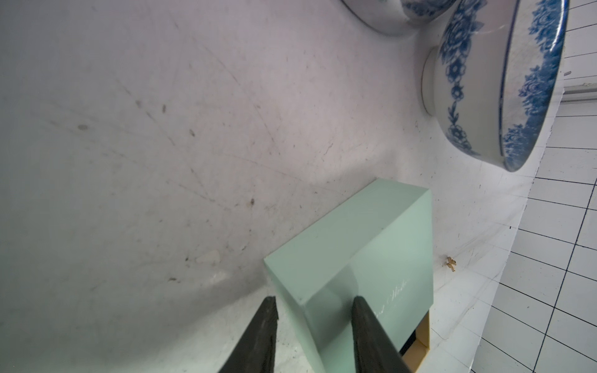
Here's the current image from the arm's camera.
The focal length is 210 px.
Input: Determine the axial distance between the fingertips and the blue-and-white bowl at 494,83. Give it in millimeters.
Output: 43
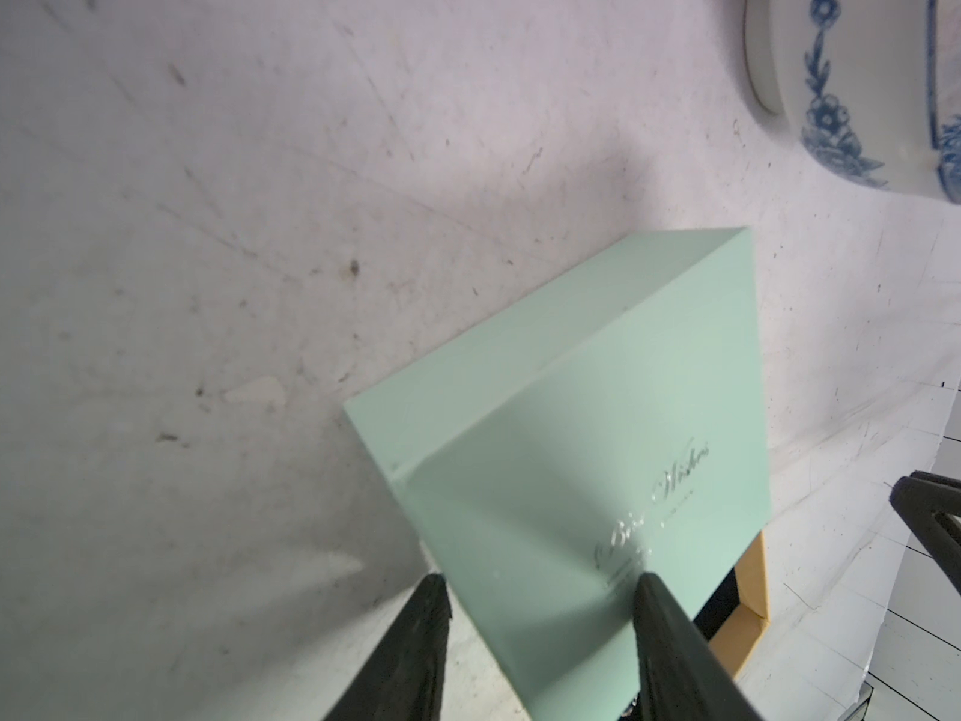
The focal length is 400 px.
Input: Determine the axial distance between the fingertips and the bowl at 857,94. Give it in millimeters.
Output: 52
